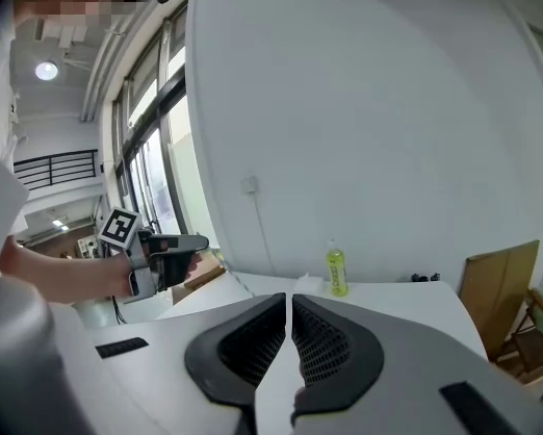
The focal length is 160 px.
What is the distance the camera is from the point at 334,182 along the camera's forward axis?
63.2cm

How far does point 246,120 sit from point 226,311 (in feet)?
2.88

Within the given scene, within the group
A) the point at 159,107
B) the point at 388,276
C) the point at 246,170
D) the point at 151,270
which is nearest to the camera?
the point at 151,270

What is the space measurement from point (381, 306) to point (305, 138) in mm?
715

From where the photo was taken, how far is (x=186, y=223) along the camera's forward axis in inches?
66.09

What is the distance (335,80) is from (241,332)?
2.724ft

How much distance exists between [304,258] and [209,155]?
0.82 meters

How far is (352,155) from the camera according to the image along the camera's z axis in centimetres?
57.0

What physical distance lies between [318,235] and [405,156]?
1.680 feet

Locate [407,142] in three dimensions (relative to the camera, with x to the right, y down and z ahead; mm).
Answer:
(525, -299, 450)

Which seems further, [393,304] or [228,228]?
[228,228]

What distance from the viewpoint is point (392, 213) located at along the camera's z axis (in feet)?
1.78

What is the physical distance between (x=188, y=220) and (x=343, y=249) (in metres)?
1.60

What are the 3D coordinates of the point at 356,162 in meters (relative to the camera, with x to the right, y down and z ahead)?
(0.344, -0.226, 0.569)

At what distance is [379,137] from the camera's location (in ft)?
1.64

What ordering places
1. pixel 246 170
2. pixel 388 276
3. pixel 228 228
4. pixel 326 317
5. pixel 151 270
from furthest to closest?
1. pixel 228 228
2. pixel 246 170
3. pixel 388 276
4. pixel 151 270
5. pixel 326 317

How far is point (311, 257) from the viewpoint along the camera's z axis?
0.77m

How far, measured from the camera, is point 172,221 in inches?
70.21

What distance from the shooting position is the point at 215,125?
0.84 metres

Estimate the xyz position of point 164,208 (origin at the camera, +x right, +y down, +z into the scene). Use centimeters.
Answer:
(-134.0, -10.6, 181.2)

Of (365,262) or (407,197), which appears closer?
(407,197)

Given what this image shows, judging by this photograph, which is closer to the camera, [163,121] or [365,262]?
[365,262]

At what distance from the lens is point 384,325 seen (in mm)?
57
